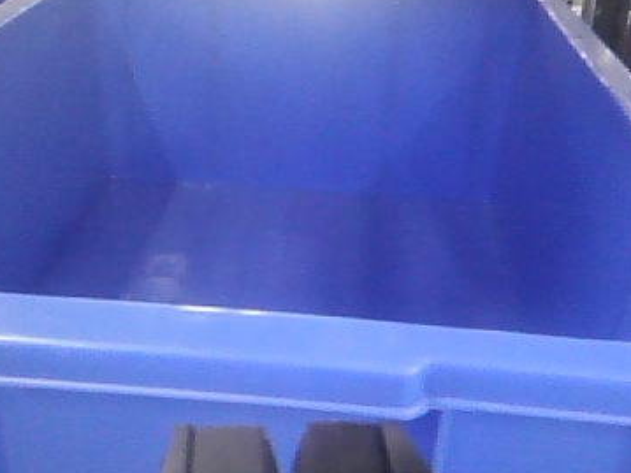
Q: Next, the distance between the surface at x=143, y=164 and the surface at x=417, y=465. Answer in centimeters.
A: 62.2 centimeters
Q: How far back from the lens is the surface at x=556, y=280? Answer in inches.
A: 19.4 inches
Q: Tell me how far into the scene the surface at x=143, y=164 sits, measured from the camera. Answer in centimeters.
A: 69.8 centimeters
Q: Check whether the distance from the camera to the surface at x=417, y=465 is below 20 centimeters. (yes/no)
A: yes
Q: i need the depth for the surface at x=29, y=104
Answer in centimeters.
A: 52.9 centimeters
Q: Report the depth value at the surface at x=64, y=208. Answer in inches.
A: 23.6 inches
